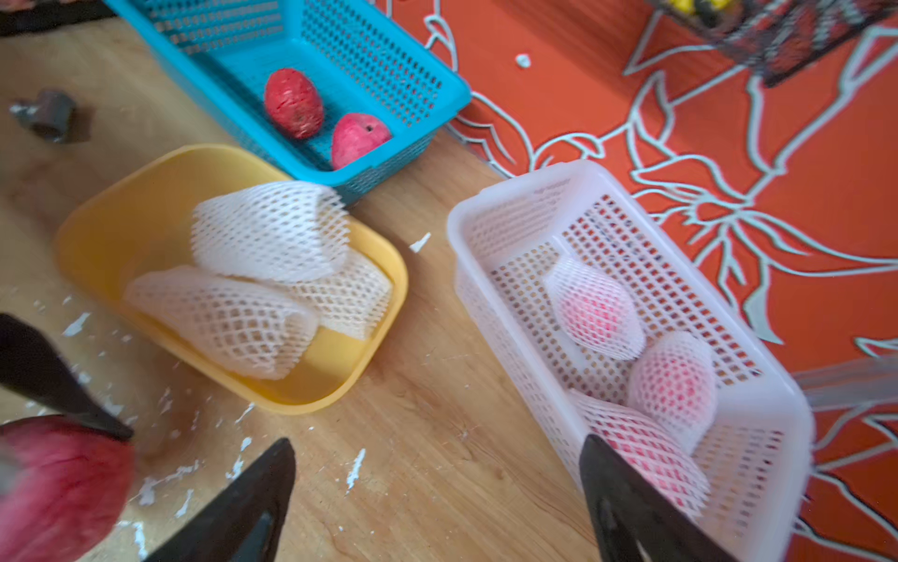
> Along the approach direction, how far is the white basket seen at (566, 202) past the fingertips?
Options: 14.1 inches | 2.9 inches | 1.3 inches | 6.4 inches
14.1 inches
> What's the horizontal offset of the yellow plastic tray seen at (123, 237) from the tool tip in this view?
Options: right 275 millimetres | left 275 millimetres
left 275 millimetres
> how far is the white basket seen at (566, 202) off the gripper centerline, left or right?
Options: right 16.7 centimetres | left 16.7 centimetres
right 16.7 centimetres
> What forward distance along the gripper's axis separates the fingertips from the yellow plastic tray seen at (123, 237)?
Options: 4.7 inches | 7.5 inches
7.5 inches
